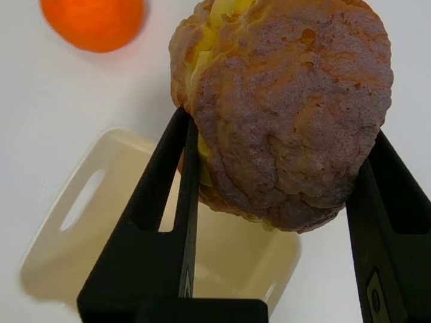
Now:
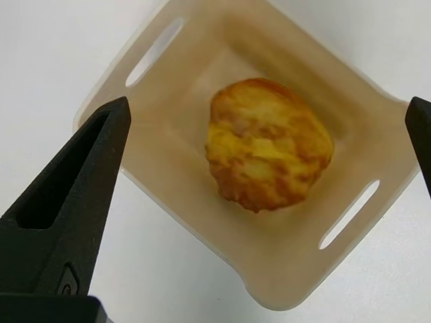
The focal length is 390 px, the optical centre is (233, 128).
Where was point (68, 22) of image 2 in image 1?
[29, 166]
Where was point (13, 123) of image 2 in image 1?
out of view
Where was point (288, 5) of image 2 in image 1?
hidden
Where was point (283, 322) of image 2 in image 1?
out of view
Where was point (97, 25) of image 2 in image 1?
[53, 165]
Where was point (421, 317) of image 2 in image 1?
out of view
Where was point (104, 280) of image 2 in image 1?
out of view
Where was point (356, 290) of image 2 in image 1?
out of view
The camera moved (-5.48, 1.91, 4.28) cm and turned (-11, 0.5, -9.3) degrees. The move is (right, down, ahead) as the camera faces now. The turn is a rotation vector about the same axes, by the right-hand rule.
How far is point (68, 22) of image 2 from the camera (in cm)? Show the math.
Match in image 1: (29, 166)
Lens distortion: small
Without the rotation = (29, 166) rotated by (11, -0.5, 9.3) degrees = (26, 57)
Disparity in x = 26 - 68 = -42 px
Pixels from centre = 26 - 233 = -207 px
Depth = (focal length * move right - pixels from centre * move ahead) / disparity = (390 * (-5.48) - (-207) * 4.28) / (-42) = (-2137.2 - (-885.96)) / (-42) = -1251.24 / (-42) = 29.8 cm
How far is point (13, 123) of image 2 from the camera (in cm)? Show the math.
Match in image 1: out of view, so can't triangulate
Depth: about 29.6 cm
